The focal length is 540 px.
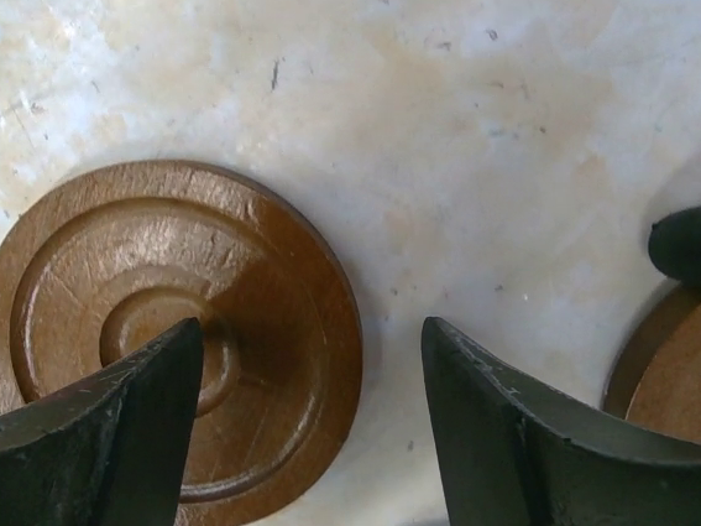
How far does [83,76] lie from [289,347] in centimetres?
9.3

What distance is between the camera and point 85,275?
144mm

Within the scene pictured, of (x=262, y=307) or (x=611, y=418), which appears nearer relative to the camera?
(x=611, y=418)

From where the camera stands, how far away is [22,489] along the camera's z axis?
0.056m

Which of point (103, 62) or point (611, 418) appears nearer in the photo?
point (611, 418)

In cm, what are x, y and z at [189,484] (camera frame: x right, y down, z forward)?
(-4.8, 6.6, 15.7)

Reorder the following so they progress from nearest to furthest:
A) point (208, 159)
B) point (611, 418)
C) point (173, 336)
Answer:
point (611, 418)
point (173, 336)
point (208, 159)

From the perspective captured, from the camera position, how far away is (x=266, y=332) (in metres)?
0.147

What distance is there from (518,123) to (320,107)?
52mm

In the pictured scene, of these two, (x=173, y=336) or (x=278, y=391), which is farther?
(x=278, y=391)

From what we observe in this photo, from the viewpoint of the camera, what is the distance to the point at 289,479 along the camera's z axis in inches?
6.09

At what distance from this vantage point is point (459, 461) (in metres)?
0.113

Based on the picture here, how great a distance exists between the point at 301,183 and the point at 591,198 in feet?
0.253

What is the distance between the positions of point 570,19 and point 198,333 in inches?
4.84

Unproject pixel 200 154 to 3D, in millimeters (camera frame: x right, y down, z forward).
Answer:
(-41, -30, 144)

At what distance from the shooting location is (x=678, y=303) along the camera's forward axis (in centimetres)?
14.3

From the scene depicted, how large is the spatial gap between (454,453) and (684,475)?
2.90 inches

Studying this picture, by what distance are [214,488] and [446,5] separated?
0.148 metres

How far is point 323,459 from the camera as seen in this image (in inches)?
6.03

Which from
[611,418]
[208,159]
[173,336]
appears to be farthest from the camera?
[208,159]

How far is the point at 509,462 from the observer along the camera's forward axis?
8.5cm

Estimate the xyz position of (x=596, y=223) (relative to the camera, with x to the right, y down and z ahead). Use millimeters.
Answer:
(65, -11, 145)

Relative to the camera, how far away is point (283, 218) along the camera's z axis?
0.138 meters
